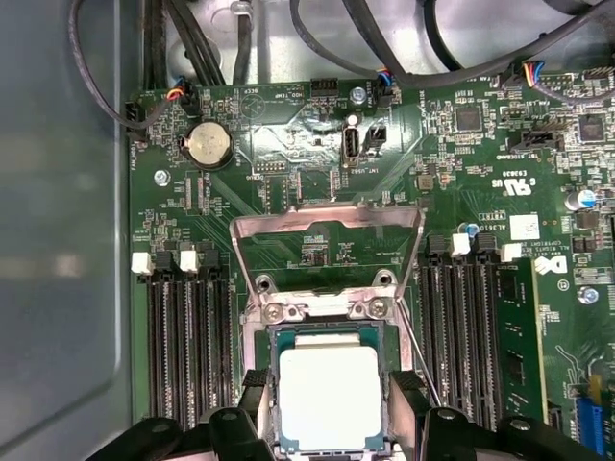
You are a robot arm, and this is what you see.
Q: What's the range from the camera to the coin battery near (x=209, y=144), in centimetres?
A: About 17.4 centimetres
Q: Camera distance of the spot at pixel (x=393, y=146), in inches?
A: About 7.1 inches
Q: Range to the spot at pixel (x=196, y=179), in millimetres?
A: About 180 millimetres
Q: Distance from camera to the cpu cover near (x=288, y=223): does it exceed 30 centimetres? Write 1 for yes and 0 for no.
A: 0
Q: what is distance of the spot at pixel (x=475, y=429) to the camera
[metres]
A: About 0.097 metres
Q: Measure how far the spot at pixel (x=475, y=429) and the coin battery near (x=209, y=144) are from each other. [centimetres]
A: About 14.9 centimetres
